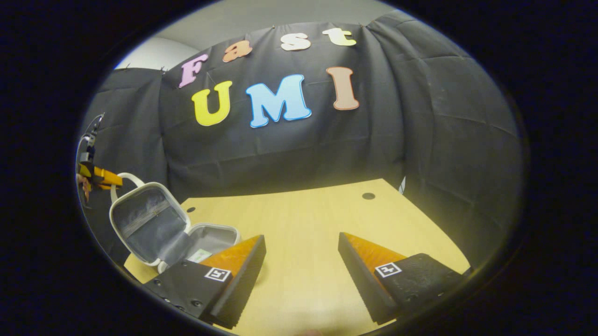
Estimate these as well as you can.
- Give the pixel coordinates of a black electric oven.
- I can't find the black electric oven in this picture.
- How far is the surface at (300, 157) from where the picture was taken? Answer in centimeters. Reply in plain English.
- I'd say 82 centimeters.
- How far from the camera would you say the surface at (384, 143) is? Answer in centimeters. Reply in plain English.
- Its depth is about 75 centimeters.
